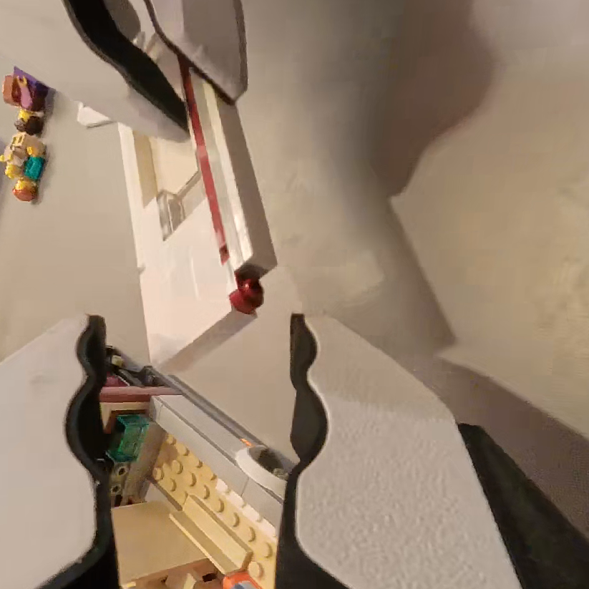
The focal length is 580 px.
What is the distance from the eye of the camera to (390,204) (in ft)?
0.628

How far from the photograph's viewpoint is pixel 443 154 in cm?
18.4

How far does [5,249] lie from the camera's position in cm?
35.7

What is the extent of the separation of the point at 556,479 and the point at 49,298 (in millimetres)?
266

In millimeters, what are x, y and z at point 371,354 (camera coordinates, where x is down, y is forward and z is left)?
(12, 113, -14)

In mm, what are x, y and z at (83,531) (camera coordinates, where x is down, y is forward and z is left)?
(31, 68, 27)

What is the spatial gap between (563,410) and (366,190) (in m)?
0.088

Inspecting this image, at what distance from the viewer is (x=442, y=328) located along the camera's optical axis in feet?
0.576

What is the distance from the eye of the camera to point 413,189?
188 millimetres

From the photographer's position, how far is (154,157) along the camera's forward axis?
0.565 feet

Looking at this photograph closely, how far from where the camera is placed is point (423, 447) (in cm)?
9.0

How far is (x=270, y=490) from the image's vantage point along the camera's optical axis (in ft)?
0.572

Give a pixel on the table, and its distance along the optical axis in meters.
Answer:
[70,247], 0.308 meters

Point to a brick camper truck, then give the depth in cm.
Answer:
(202, 507), 19.4 cm
